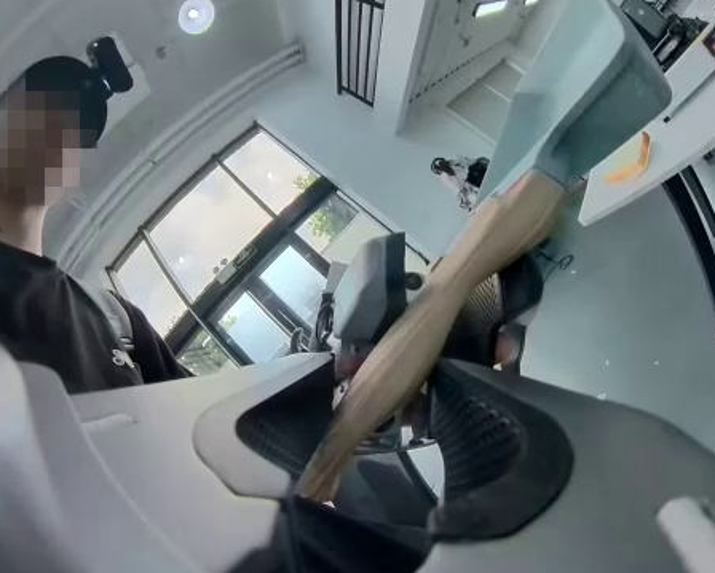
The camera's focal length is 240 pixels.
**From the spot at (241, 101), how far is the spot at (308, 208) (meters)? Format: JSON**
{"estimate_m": 2.185}

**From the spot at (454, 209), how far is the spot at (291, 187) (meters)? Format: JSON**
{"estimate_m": 2.302}

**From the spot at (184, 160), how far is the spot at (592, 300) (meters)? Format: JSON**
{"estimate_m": 4.964}

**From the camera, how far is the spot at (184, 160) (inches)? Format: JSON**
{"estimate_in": 117.4}

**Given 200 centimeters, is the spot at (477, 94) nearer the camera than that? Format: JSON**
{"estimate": false}

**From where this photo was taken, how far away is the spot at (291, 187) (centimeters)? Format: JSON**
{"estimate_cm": 321.4}

